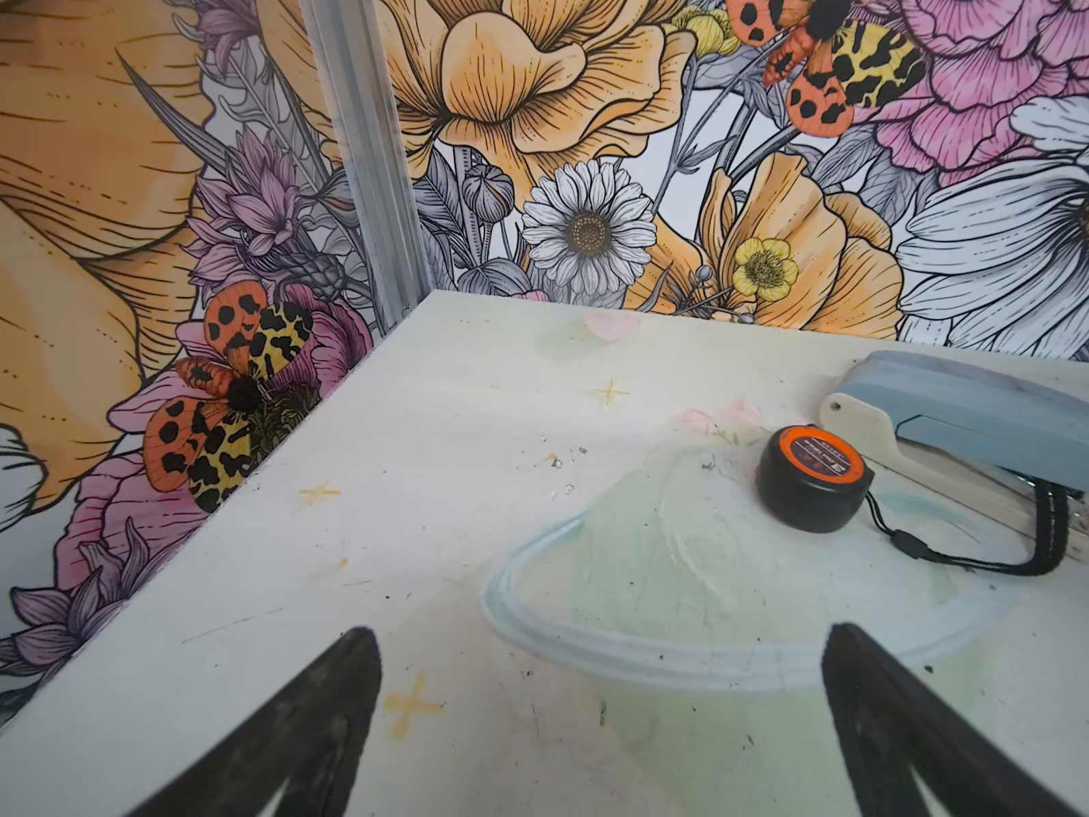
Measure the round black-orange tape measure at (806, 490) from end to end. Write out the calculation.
Physical size ≈ 5.6 cm
Edge pixels: (790, 525), (832, 434)
Size in pixels = √((832 - 790)² + (525 - 434)²) = 100 px
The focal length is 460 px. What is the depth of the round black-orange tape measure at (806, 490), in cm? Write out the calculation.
Distance = focal length · physical size / size in pixels = 460 · 5.6 / 100 = 25.8 cm
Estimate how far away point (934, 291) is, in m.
0.415
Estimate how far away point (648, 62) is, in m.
0.356
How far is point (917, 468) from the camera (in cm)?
28.3
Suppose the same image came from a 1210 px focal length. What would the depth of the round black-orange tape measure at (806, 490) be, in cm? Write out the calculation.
Distance = focal length · physical size / size in pixels = 1210 · 5.6 / 100 = 67.8 cm
